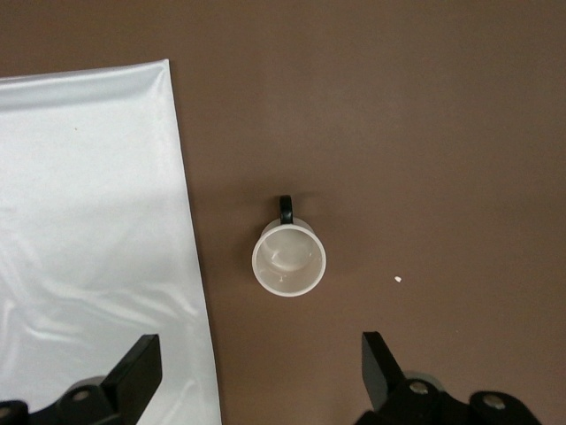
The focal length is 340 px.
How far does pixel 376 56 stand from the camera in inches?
18.82

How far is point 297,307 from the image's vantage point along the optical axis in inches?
21.46

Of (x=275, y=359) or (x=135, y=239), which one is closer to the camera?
(x=135, y=239)

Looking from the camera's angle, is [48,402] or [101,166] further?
[48,402]

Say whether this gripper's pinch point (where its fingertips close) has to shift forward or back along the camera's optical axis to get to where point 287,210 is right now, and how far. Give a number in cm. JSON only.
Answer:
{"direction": "forward", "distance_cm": 30.9}

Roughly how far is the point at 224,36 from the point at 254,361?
498mm

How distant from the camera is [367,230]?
52.3cm

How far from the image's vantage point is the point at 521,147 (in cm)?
49.9

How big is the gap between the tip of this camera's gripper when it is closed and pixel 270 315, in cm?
39.7

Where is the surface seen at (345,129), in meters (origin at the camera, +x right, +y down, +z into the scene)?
(0.087, -0.122, 0.496)

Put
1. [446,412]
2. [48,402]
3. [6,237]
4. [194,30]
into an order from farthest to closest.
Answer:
[48,402] → [6,237] → [194,30] → [446,412]

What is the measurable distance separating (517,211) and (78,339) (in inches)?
28.32

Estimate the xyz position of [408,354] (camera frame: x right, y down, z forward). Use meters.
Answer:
(0.202, 0.231, 0.558)

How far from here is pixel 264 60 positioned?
0.479 m

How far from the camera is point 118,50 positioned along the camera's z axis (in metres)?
0.475

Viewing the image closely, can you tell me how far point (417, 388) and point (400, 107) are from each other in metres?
0.456

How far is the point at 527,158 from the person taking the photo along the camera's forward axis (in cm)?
50.2

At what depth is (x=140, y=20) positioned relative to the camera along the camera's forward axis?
0.468 meters

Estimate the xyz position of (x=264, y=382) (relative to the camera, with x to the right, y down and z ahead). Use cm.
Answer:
(-3.4, 28.1, 56.7)

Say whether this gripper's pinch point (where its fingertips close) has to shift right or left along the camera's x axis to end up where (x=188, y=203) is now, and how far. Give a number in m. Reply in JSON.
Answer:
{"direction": "left", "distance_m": 0.134}

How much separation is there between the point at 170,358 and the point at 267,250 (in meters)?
0.243

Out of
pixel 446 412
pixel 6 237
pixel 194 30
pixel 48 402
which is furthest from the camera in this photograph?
pixel 48 402

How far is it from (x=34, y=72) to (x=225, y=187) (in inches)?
12.24

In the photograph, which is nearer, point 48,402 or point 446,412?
point 446,412

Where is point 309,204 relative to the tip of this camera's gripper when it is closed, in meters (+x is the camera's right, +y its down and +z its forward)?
(0.047, -0.073, 0.352)

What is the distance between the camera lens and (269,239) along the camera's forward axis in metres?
0.521

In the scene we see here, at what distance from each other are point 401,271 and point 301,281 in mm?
166
